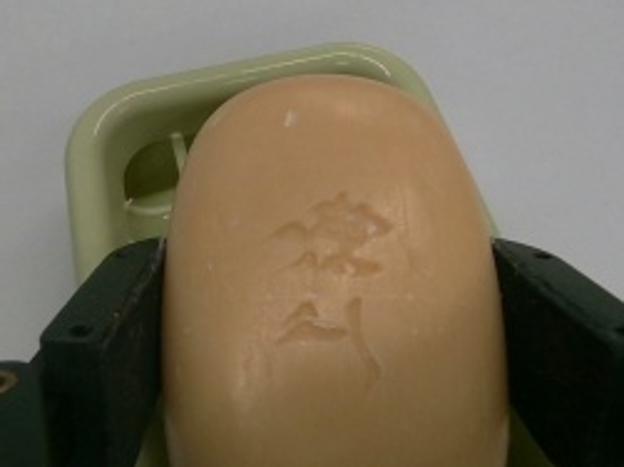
Prompt: how far away is the dish at (x=103, y=157) from the camera in this shot
Response: 11.5 cm

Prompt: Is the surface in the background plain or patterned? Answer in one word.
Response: Plain

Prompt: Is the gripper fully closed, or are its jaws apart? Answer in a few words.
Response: Jaws apart, one on each side

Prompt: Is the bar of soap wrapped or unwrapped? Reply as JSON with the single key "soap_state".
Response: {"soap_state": "unwrapped"}

